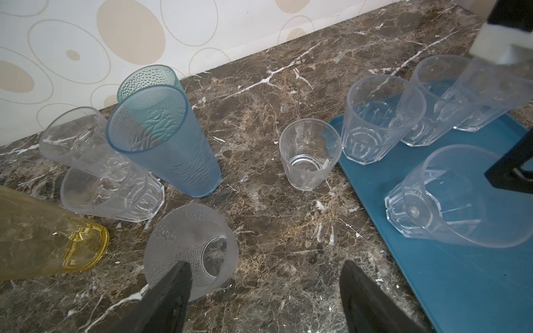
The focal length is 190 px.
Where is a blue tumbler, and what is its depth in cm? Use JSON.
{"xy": [152, 131], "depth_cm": 24.2}
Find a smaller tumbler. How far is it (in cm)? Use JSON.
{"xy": [306, 151], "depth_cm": 30.1}
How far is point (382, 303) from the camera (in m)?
0.067
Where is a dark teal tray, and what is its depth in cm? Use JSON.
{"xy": [470, 283], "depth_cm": 20.8}
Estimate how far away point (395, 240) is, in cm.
23.5
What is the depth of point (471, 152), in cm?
17.9
